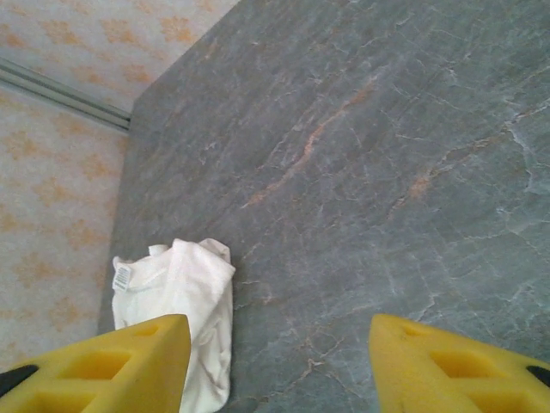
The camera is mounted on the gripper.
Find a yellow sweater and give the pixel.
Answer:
I don't see a yellow sweater.
